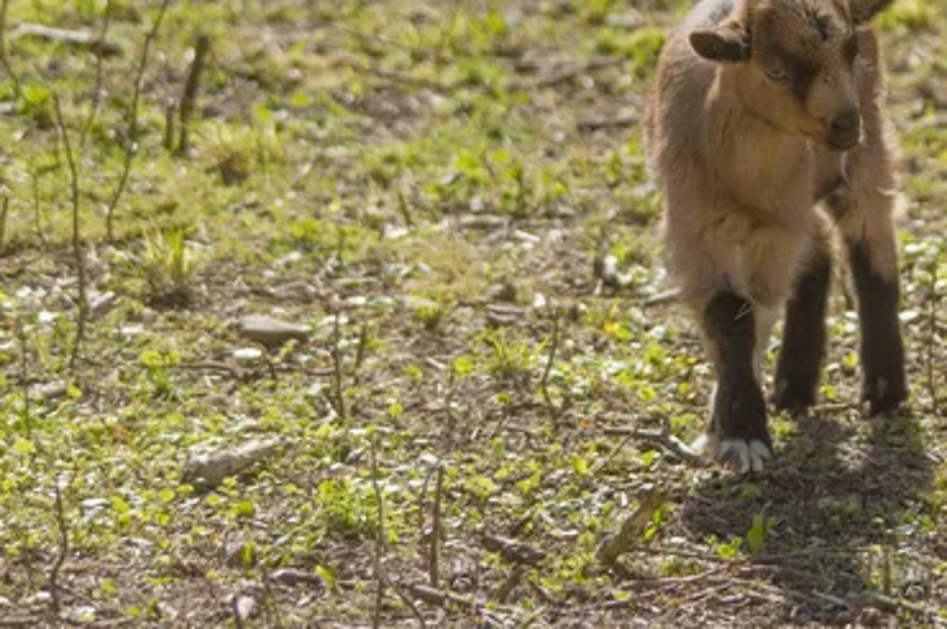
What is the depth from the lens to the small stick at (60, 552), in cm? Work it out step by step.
Opposite edges: (63, 484), (52, 625)
Actual size across the line of sight ≈ 32.6 cm
Size in pixels = √((63 - 52)² + (625 - 484)²) = 141 px
Focal length ≈ 4590 px
Depth = focal length · actual size / size in pixels = 4590 · 32.6 / 141 = 1061.2 cm
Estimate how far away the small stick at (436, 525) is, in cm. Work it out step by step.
Opposite edges: (439, 465), (432, 585)
Actual size across the line of sight ≈ 28.5 cm
Size in pixels = √((439 - 432)² + (585 - 465)²) = 120 px
Depth = focal length · actual size / size in pixels = 4590 · 28.5 / 120 = 1090.1 cm
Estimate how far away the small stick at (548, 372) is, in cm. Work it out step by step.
Opposite edges: (554, 312), (551, 426)
Actual size across the line of sight ≈ 32.3 cm
Size in pixels = √((554 - 551)² + (426 - 312)²) = 114 px
Depth = focal length · actual size / size in pixels = 4590 · 32.3 / 114 = 1300.5 cm
